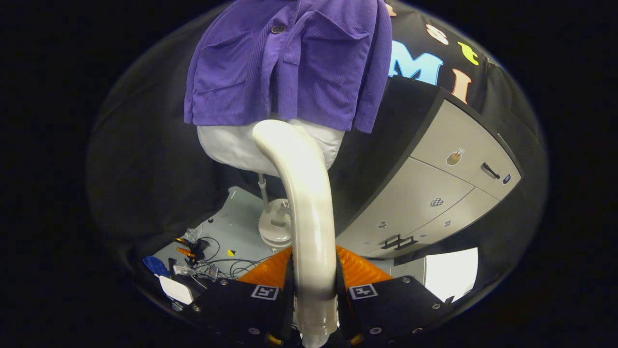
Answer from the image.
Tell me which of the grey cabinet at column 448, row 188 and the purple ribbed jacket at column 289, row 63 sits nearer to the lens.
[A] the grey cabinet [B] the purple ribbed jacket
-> [B]
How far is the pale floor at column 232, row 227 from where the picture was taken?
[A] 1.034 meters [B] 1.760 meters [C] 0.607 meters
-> [A]
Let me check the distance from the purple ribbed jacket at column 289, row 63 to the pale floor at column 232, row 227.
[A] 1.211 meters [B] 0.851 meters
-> [A]
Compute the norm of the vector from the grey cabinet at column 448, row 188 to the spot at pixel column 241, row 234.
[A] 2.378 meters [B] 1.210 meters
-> [B]
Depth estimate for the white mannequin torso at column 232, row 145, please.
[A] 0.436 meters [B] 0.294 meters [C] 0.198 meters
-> [B]
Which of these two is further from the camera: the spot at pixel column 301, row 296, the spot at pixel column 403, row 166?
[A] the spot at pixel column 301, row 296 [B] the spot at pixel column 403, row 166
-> [B]
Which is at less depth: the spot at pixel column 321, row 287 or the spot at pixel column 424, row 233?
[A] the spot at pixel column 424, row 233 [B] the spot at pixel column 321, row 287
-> [B]
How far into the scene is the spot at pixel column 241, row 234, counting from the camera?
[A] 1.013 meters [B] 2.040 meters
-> [A]
